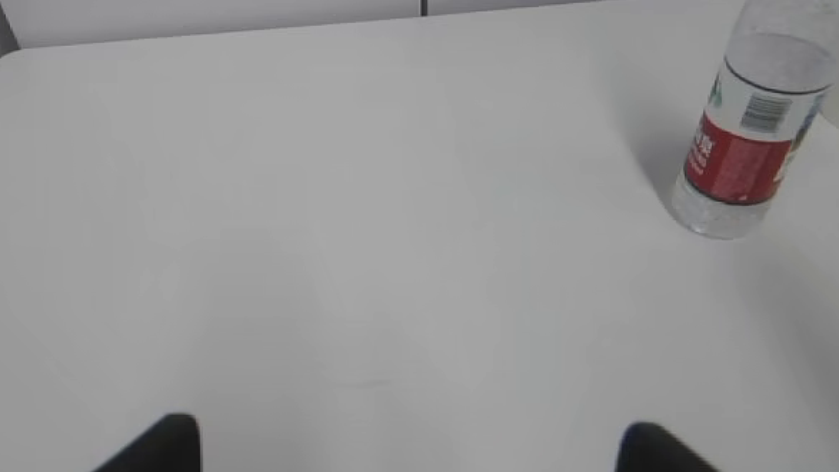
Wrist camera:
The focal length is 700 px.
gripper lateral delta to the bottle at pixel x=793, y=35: right 8.0 in
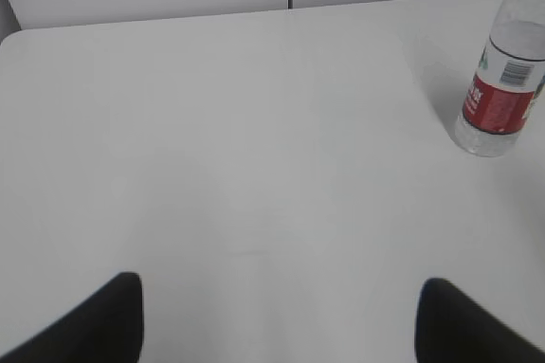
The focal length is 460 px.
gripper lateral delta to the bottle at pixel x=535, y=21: right 8.0 in
